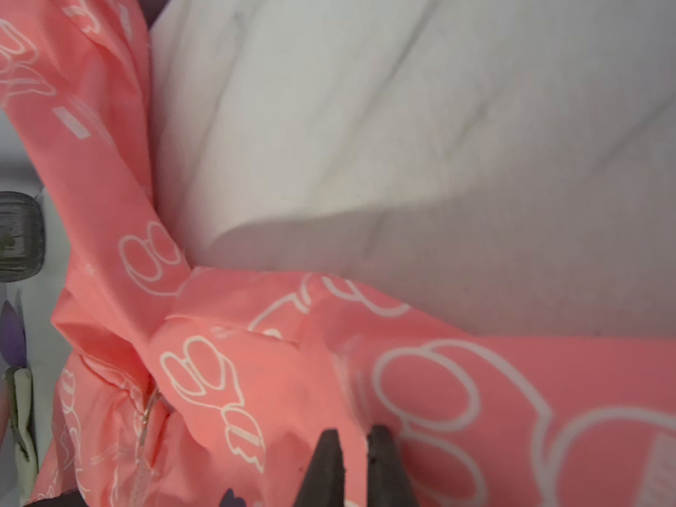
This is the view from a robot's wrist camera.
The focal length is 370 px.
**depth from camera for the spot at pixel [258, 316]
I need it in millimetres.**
144

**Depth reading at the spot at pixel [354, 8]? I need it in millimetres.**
138

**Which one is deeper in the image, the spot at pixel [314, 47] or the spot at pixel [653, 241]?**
spot at pixel [314, 47]

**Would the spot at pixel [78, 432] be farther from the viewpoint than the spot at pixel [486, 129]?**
yes

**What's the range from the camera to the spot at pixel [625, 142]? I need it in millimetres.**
88

